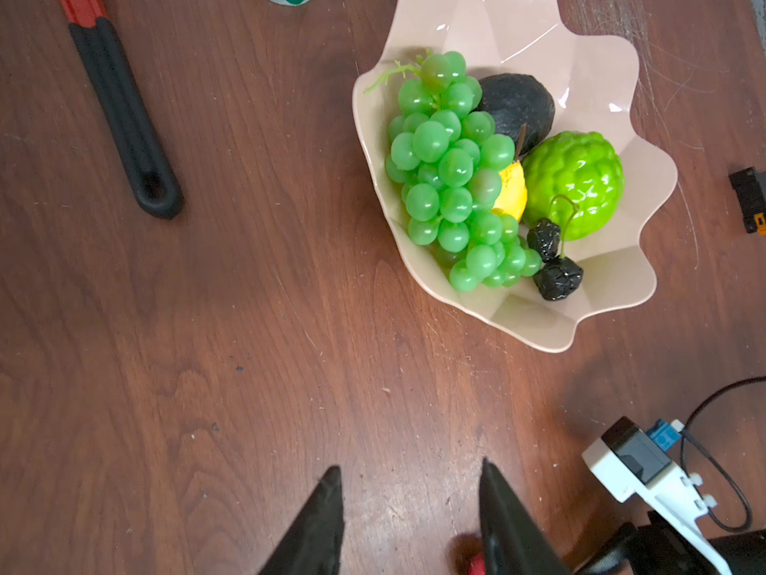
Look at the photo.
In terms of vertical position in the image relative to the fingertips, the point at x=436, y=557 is further down.
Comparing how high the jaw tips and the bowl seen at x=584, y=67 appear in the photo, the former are lower.
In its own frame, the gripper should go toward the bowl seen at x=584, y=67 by 147 mm to the right and 117 mm up.
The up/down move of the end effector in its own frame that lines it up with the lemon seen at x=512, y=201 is 35 mm up.
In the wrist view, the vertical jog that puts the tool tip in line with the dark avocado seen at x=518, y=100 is 93 mm up.
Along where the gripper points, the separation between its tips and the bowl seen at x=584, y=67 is 265 mm.
